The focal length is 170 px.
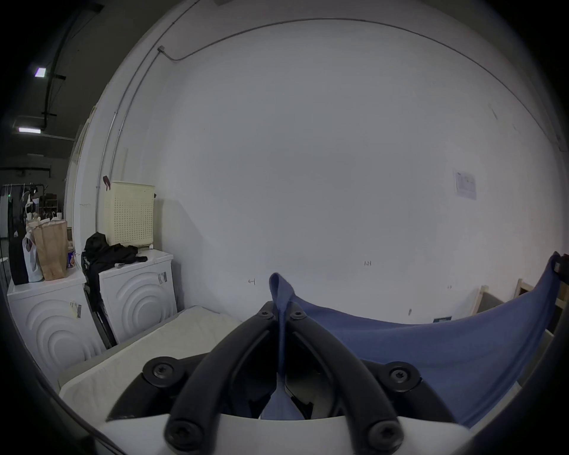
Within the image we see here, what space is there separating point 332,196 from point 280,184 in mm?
286

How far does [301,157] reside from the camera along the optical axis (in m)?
0.87

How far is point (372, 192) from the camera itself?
2.575 feet

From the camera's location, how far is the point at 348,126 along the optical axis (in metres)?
0.79

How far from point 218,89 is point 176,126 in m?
0.49

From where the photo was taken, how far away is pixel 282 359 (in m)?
0.08

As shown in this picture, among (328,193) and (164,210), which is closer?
(328,193)

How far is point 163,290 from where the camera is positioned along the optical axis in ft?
2.99

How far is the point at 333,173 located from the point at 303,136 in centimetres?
27.3

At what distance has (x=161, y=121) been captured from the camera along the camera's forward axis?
3.893 feet

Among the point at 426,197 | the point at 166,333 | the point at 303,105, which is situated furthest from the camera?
the point at 303,105

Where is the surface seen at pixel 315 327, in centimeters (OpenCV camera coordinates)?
(1.5, 5.0, 7.5)

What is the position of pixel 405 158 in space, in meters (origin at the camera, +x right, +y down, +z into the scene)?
(0.659, -0.381, 0.720)

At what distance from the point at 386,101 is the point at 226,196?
1171 mm

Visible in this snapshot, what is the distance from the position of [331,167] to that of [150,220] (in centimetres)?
130.1

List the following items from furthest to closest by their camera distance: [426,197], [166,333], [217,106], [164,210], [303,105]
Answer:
[164,210] > [217,106] > [303,105] > [426,197] > [166,333]

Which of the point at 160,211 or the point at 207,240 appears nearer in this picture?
the point at 207,240

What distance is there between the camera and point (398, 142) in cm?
72.2

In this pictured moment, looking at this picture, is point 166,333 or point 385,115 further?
point 385,115

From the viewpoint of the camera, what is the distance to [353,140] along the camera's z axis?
0.79 m

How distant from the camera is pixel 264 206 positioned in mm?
937

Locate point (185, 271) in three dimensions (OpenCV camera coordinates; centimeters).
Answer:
(-76.5, 33.2, 113.1)

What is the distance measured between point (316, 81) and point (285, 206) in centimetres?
85.1
